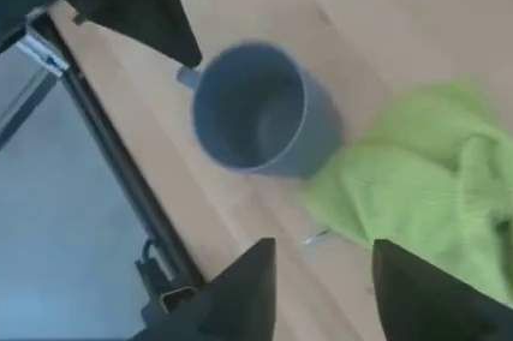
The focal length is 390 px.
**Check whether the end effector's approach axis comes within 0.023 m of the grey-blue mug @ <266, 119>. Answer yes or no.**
No.

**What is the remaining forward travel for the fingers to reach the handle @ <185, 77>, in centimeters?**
23.4

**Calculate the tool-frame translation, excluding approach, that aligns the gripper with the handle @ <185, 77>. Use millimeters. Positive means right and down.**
(-100, -31)

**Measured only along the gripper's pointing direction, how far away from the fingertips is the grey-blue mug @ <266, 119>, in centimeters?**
24.8

